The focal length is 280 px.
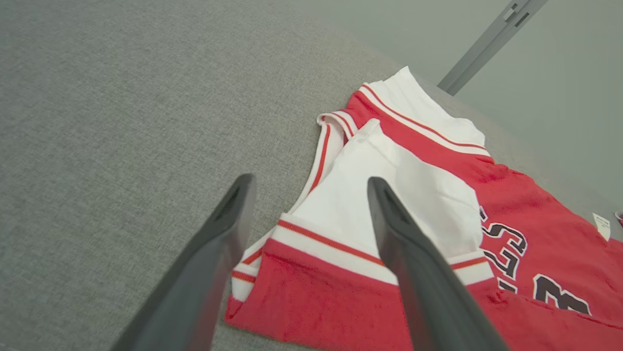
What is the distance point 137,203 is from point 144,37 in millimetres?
141

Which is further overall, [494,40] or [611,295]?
[494,40]

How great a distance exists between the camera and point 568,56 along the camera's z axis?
0.63 metres

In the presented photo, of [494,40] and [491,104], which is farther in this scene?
[491,104]

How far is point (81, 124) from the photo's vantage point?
5.92 inches

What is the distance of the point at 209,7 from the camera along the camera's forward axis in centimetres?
27.0

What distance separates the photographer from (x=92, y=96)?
0.16 meters

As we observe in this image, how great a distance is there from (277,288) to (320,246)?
1.24 inches

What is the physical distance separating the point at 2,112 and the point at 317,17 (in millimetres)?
352

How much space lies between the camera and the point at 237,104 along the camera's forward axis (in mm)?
205

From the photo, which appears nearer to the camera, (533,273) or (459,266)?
(459,266)

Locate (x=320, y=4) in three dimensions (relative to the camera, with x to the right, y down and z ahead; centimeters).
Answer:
(2.3, -40.1, 64.7)

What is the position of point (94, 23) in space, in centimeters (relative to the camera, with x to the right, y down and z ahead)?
(-16.1, -11.3, 19.5)

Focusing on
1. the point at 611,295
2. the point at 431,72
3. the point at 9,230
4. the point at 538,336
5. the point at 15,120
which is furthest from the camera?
the point at 431,72

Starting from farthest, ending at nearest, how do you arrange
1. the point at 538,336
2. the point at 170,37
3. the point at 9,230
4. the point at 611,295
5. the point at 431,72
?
the point at 431,72 → the point at 611,295 → the point at 170,37 → the point at 538,336 → the point at 9,230

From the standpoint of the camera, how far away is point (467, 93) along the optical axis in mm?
740

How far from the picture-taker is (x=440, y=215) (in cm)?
19.5

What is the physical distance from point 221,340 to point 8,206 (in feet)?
0.38

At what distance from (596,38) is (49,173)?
0.95m

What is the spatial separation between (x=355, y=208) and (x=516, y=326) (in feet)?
0.44

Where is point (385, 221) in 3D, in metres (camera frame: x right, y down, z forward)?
(0.022, 0.013, 0.082)

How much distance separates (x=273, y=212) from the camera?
17.0 cm

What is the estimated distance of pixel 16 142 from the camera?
0.13 meters
